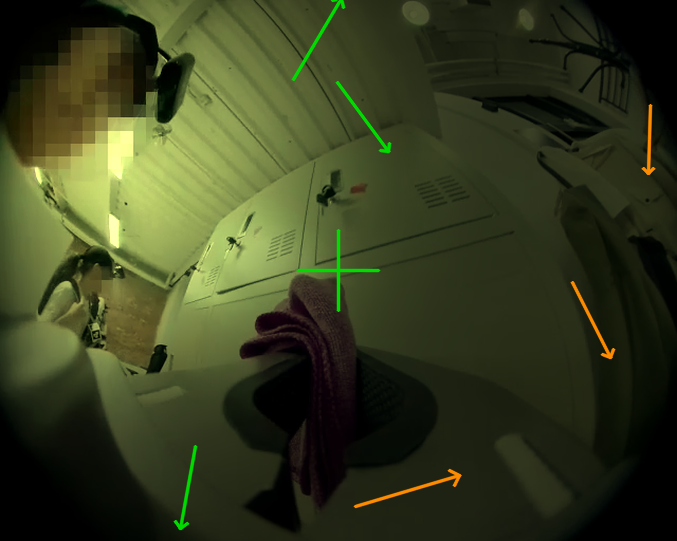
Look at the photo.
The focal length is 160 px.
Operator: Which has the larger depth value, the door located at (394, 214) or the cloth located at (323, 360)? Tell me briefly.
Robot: I'd go with the door.
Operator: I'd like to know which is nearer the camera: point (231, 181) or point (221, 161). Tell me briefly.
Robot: Point (221, 161) is closest.
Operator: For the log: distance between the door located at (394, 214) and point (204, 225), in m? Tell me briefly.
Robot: My estimate is 2.78 metres.
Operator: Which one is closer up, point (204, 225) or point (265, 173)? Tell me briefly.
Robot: Looks like point (265, 173).
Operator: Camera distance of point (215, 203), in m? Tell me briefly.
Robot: Depth: 1.71 metres.
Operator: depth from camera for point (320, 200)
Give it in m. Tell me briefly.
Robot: Looks like 0.26 metres.
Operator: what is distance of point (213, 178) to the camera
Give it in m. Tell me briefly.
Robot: I'd estimate 1.42 metres.
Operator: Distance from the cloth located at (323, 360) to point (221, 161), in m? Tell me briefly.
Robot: Looks like 2.05 metres.
